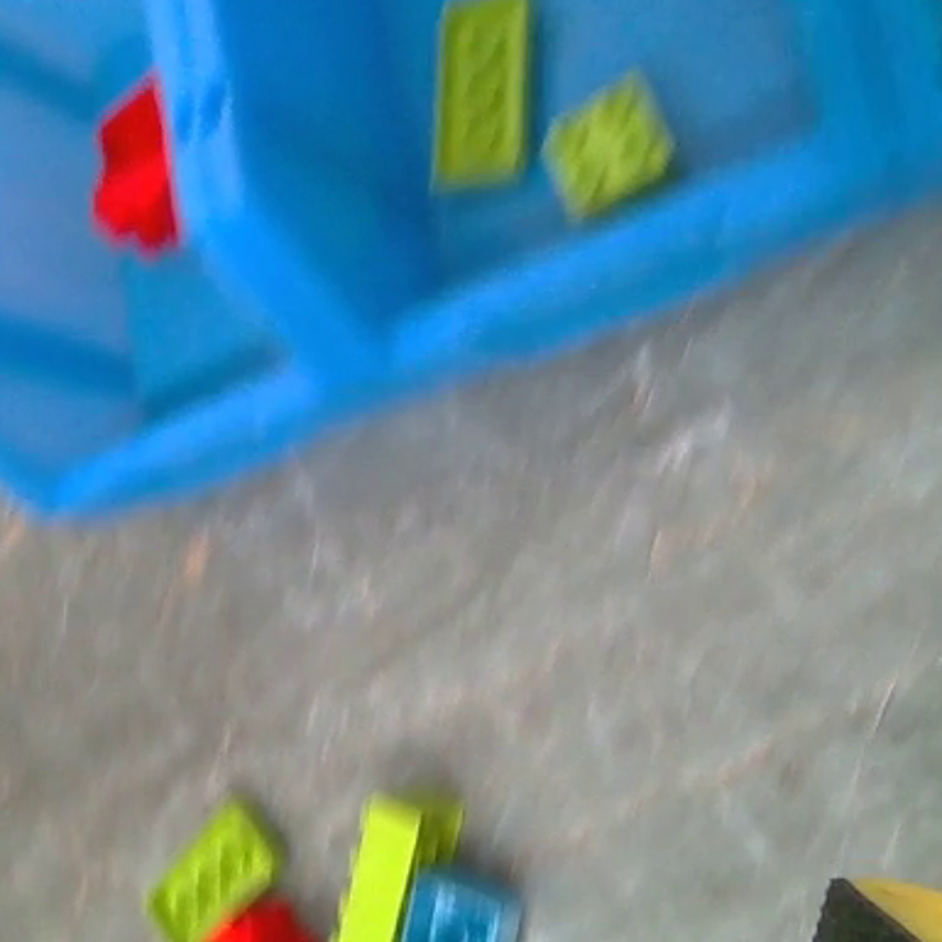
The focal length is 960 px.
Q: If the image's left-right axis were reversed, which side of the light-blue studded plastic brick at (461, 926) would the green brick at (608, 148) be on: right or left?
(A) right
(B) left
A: (B) left
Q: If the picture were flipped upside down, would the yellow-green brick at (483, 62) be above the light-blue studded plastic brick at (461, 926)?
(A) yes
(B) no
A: (B) no
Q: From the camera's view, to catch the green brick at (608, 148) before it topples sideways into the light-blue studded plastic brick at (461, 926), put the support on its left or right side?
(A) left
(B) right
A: (A) left
